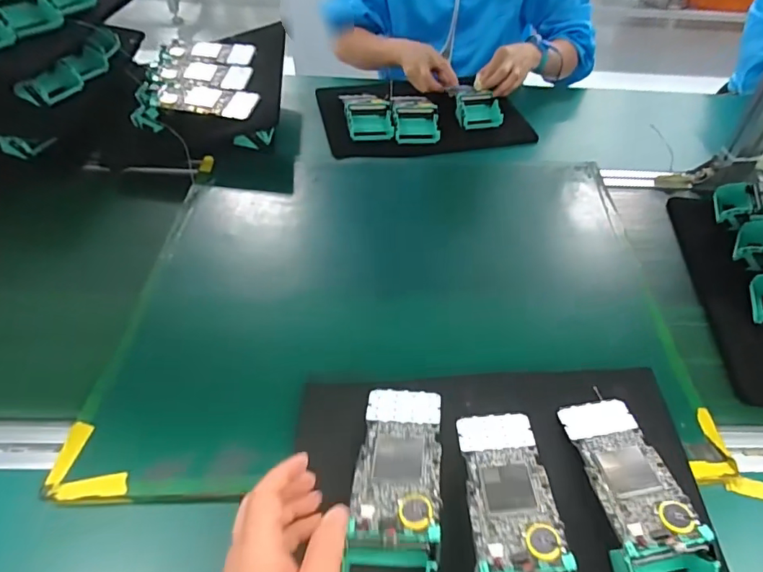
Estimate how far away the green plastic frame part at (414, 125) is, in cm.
77.2
